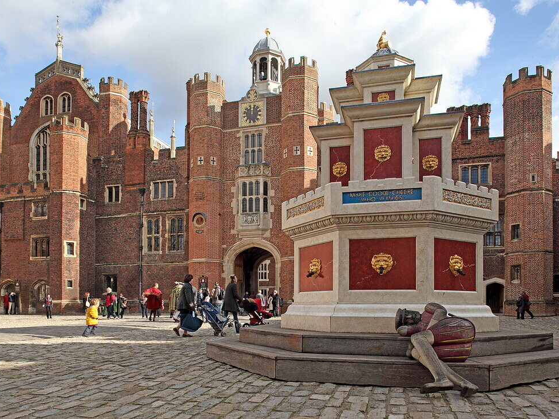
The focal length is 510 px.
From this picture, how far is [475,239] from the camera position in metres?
9.15

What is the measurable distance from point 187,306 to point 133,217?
23223mm

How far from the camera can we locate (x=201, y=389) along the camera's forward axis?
22.3 feet

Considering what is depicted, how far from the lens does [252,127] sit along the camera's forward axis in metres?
32.7

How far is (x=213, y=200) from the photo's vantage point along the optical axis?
106ft

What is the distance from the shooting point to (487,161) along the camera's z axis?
103ft

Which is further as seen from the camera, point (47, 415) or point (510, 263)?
point (510, 263)

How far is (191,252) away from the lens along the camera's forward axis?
3193 centimetres

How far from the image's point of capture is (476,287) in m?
9.03

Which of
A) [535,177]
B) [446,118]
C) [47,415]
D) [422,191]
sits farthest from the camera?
[535,177]

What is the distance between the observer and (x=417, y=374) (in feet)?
21.6

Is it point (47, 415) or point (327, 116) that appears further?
point (327, 116)

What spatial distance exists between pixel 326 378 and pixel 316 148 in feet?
81.9

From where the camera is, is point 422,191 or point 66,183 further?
point 66,183

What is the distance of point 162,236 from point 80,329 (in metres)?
16.4

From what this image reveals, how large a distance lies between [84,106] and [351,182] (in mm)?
35482

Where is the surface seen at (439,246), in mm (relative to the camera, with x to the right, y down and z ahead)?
(2673, 613, 8521)

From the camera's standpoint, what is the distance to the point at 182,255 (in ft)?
110

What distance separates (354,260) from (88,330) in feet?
32.0

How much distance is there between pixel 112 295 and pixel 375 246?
19.7 m

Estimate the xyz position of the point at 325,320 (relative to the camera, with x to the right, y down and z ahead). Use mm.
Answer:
(756, 1845, 8375)

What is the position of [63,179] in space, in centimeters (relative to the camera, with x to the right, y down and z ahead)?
(-1438, -202, 3342)

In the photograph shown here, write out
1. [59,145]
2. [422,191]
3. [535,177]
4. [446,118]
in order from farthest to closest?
1. [59,145]
2. [535,177]
3. [446,118]
4. [422,191]
